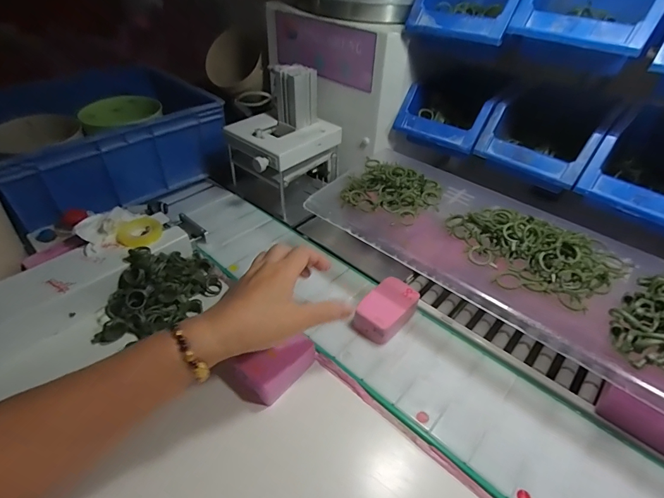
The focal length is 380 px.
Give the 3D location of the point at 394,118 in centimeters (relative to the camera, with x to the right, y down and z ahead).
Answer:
(9.1, -19.1, 55.9)

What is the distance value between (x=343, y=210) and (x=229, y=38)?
483 millimetres

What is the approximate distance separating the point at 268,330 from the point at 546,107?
50.3cm

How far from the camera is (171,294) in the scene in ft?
1.433

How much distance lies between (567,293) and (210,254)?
0.419 m

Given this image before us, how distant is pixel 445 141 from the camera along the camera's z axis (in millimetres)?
508

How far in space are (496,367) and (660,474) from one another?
0.145m

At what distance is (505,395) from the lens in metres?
0.372

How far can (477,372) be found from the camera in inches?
15.37

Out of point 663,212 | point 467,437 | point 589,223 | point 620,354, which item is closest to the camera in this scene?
point 620,354

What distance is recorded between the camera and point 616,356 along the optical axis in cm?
30.3

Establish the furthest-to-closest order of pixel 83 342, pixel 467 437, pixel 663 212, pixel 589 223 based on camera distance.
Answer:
1. pixel 589 223
2. pixel 83 342
3. pixel 663 212
4. pixel 467 437

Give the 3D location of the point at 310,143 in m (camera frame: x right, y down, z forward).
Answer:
(-0.030, -0.151, 0.548)

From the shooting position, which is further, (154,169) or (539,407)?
(154,169)

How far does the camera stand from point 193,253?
1.637 feet

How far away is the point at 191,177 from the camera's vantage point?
2.136 feet

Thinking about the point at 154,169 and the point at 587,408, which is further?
the point at 154,169

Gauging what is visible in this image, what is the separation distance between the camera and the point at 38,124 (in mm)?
540

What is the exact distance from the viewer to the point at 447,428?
0.349m

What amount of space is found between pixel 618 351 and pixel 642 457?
0.362 ft

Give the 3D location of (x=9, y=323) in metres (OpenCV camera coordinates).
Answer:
(-0.327, 0.075, 0.387)

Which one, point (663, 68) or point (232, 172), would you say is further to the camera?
point (232, 172)

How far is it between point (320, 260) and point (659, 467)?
1.140 feet
